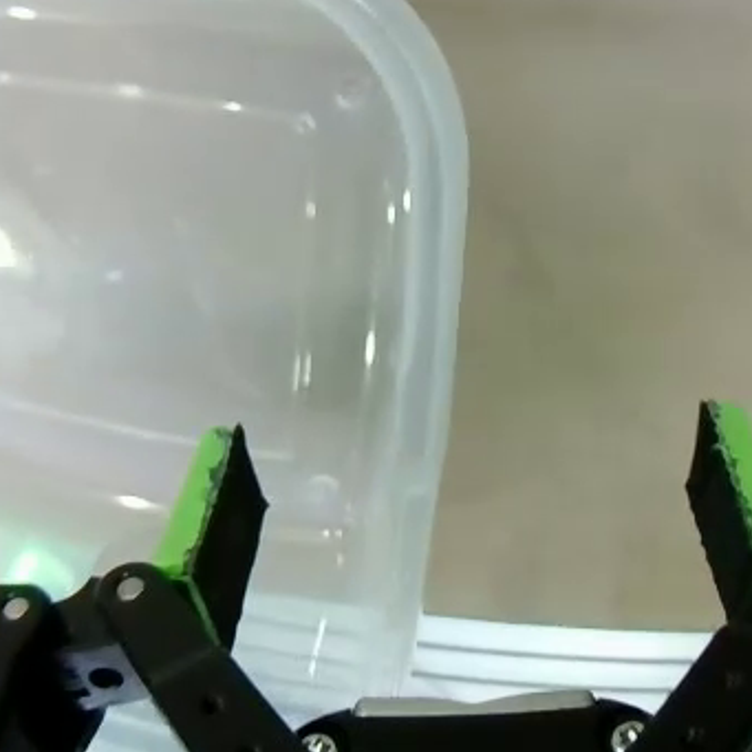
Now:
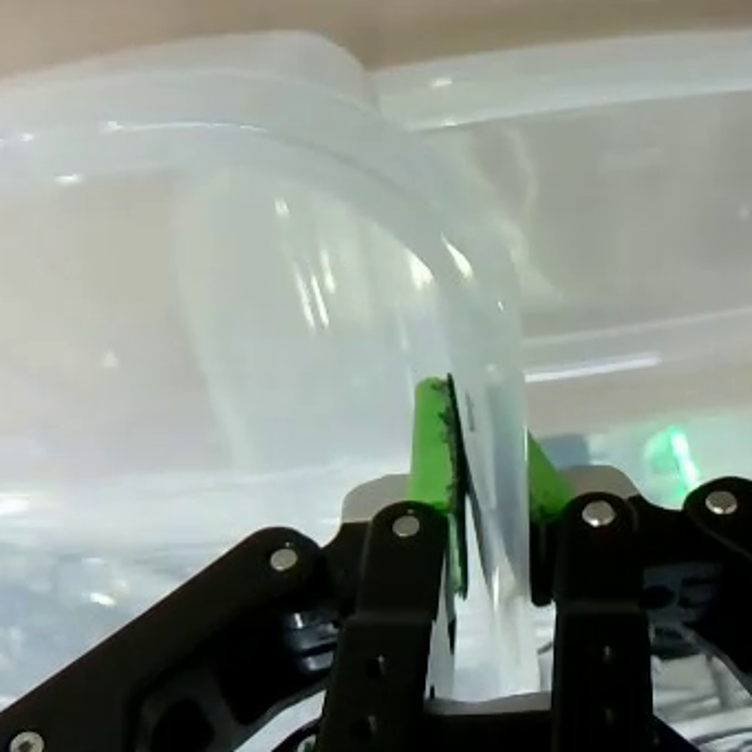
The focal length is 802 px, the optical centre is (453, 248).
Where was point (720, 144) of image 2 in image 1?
out of view
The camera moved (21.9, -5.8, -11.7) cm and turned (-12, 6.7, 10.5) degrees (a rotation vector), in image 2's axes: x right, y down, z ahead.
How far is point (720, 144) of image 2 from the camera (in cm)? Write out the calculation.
In image 1: out of view, so can't triangulate
Depth by eye ~ 33.1 cm
